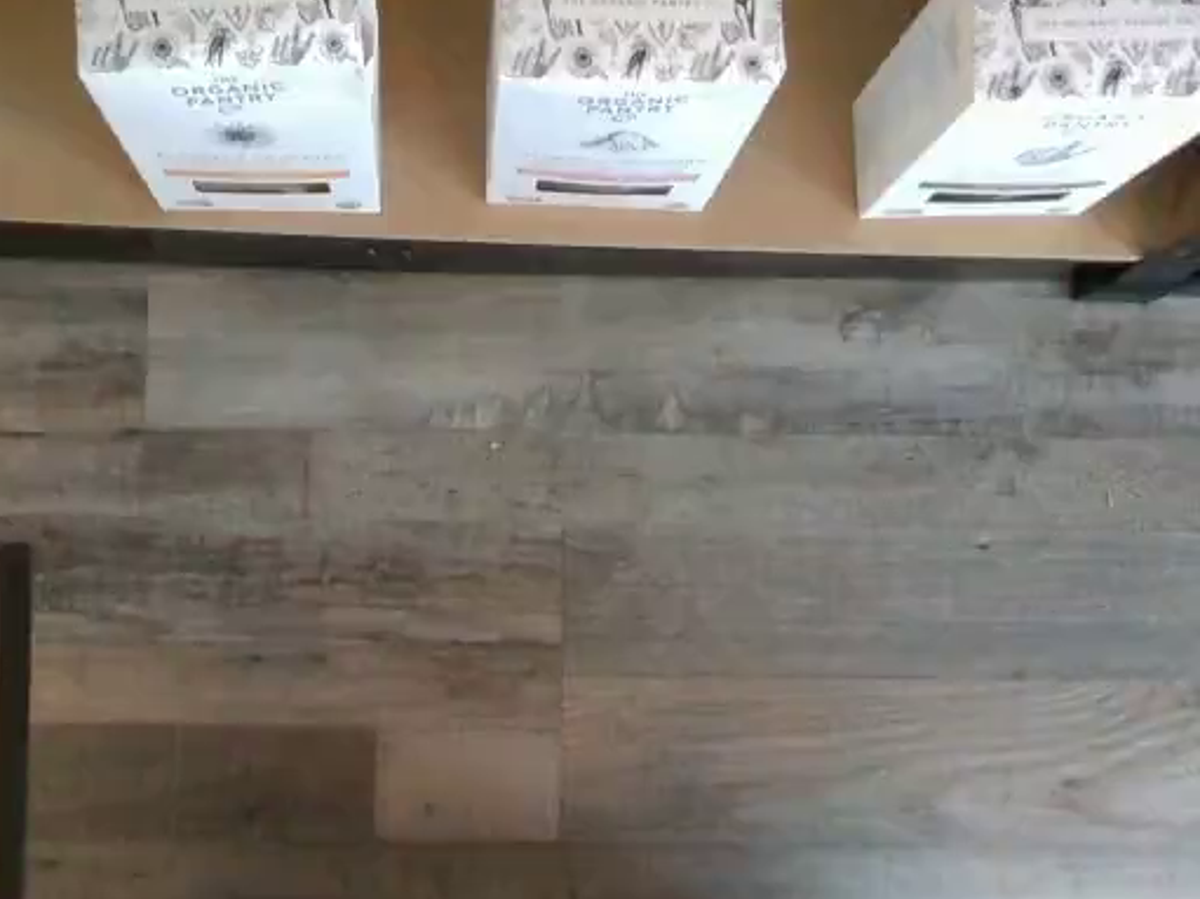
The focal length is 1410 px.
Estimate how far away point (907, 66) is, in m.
0.688
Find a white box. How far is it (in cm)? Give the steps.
Location: (639, 64)
Endpoints: (491, 71), (783, 71)
Size in the image = 783 − 491 = 292 px
Physical size ≈ 12.3 cm
Depth = focal length × physical size / size in the image = 1410 × 12.3 / 292 = 59.4 cm
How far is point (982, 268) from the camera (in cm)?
83.5
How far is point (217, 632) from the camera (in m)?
0.821
